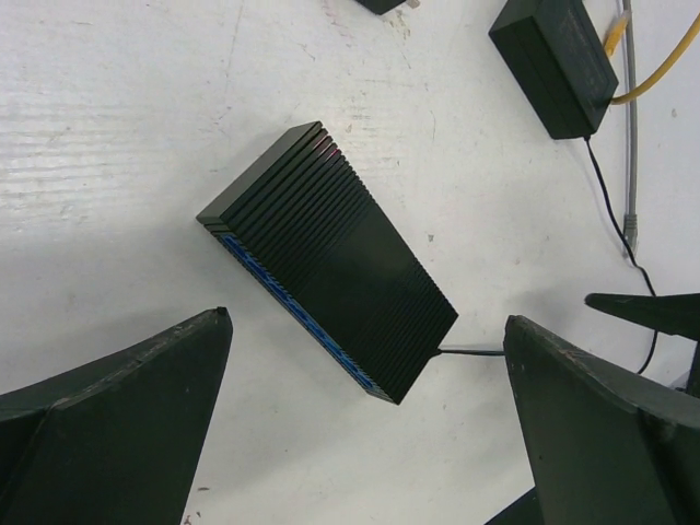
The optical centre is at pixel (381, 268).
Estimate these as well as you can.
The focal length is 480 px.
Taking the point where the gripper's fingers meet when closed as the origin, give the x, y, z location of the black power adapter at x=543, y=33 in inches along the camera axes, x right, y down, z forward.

(4.3, -6.6, 6.0)

